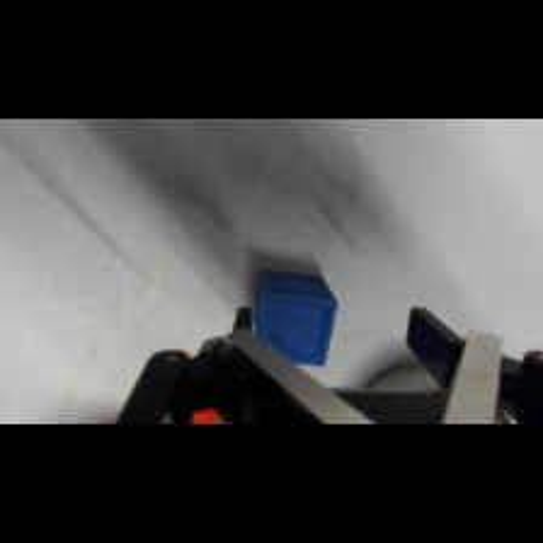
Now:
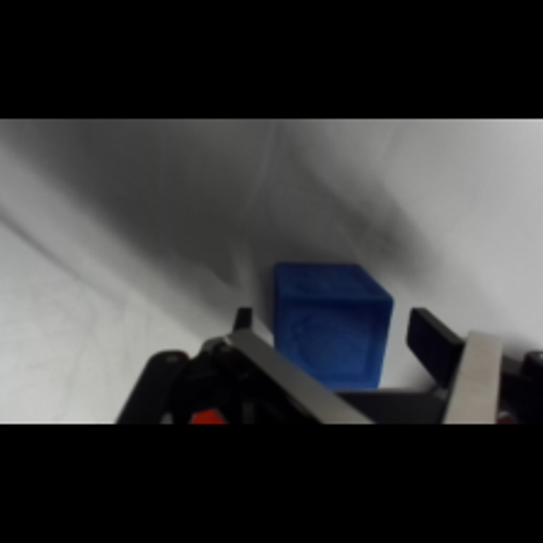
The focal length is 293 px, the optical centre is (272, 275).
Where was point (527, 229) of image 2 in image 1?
[445, 261]
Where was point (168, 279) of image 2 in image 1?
[179, 275]
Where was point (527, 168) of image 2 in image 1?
[445, 218]
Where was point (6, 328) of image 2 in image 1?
[50, 302]
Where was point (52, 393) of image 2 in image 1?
[77, 357]
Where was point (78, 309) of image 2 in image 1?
[108, 292]
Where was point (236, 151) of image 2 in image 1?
[238, 188]
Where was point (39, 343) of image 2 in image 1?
[74, 316]
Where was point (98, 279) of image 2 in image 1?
[126, 271]
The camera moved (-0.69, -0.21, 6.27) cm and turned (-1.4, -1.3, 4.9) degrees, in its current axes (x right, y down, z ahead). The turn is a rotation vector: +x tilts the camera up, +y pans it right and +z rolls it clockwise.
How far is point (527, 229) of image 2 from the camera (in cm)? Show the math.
In image 1: (445, 261)
Lens distortion: small
Corrected for the turn = (445, 261) rotated by (1.4, 1.3, -4.9) degrees = (452, 238)
Shift in x = 452 − 527 = -75 px
Pixels from centre = 452 − 272 = 180 px
Depth = (focal length × move right − pixels from centre × move ahead) / shift = (293 × (-0.69) − 180 × 6.27) / (-75) = (-202.17 − 1128.6) / (-75) = -1330.77 / (-75) = 17.7 cm
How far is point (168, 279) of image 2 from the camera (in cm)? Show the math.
In image 1: (179, 275)
Lens distortion: small
Corrected for the turn = (179, 275) rotated by (1.4, 1.3, -4.9) degrees = (186, 275)
Shift in x = 186 − 168 = 18 px
Pixels from centre = 186 − 272 = -86 px
Depth = (focal length × move right − pixels from centre × move ahead) / shift = (293 × (-0.69) − (-86) × 6.27) / 18 = (-202.17 − (-539.22)) / 18 = 337.05 / 18 = 18.7 cm
